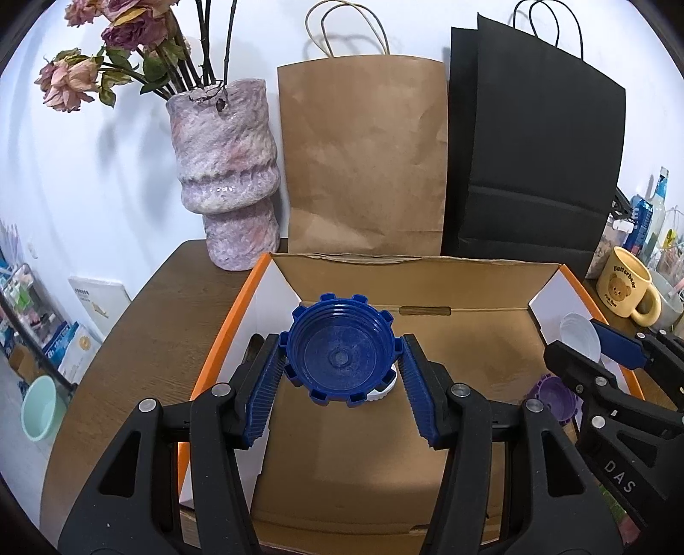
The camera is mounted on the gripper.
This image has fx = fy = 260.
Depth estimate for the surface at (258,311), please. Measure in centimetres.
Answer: ~20.3cm
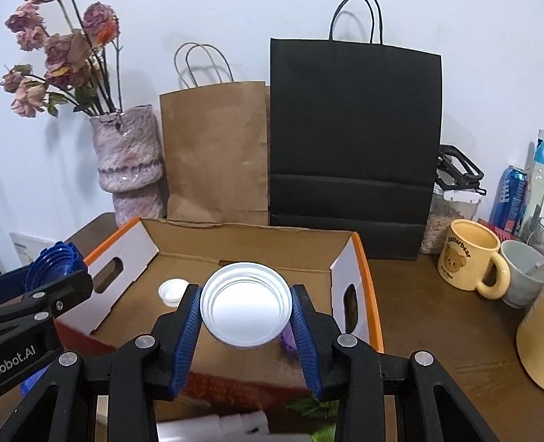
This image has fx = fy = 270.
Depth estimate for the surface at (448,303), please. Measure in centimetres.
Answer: ~30.0cm
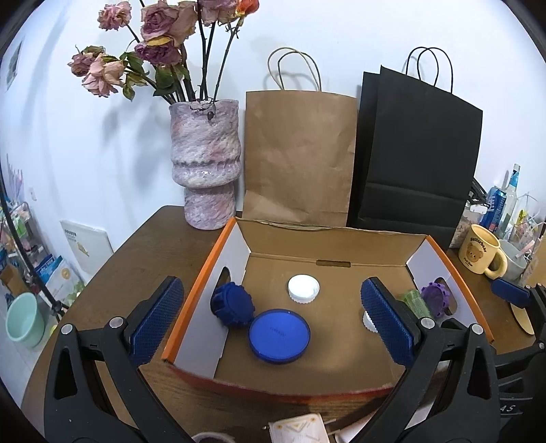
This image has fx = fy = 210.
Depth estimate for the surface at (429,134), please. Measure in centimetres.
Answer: ~25.8cm
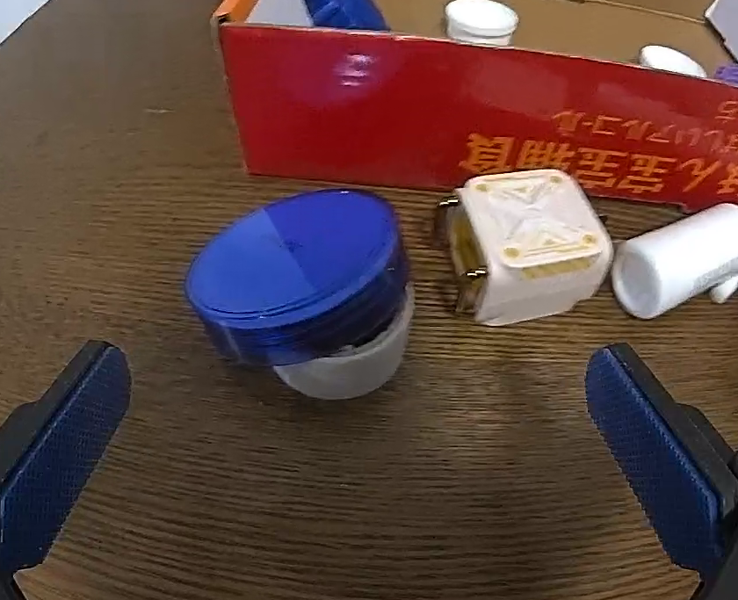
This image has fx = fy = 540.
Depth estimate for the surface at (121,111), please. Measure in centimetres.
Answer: ~23.7cm
